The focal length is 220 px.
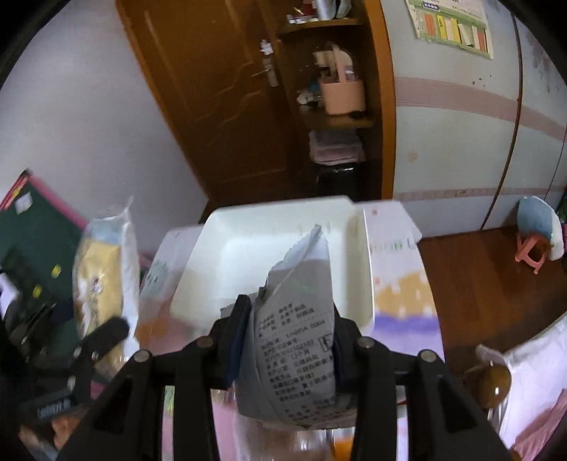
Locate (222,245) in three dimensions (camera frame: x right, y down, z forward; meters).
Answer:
(-0.139, 0.004, 0.479)

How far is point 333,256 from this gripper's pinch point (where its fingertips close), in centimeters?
29.7

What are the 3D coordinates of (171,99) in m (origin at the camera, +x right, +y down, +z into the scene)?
(-0.769, -0.988, 1.092)

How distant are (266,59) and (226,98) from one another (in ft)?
1.21

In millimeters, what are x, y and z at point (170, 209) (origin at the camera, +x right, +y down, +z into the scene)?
(-757, -232, 1291)

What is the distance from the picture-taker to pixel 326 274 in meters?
0.09

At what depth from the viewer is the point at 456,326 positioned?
0.76 metres

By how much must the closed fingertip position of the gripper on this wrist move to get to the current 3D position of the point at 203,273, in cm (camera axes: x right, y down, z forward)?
(-16.1, 2.1, 28.2)

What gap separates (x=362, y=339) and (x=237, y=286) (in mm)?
376

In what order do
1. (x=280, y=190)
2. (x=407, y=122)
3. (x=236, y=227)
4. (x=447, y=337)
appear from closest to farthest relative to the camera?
(x=236, y=227), (x=407, y=122), (x=447, y=337), (x=280, y=190)

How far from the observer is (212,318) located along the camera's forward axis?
39.3 cm

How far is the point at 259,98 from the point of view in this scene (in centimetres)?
112.8

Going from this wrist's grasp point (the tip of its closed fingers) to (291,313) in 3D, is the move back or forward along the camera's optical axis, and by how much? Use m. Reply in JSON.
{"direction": "back", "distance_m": 0.040}

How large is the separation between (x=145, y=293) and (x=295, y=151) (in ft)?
4.28

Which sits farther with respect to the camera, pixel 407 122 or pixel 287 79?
pixel 287 79

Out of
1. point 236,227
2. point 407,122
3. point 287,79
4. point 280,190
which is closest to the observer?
point 236,227

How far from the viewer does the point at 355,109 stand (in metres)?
0.74

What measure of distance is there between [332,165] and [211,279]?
884mm

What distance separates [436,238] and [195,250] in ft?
4.30

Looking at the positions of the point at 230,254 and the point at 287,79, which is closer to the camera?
the point at 230,254

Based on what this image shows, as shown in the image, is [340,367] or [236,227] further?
[236,227]

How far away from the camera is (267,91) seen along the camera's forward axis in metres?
1.09

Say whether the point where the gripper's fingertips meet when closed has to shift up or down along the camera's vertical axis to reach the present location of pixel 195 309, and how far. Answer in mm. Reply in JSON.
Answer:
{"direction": "down", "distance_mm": 86}

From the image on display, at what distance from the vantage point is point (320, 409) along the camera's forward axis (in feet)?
0.21

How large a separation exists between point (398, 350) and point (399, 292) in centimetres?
10.1

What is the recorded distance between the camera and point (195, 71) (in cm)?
95.6

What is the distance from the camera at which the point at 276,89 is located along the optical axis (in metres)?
1.07
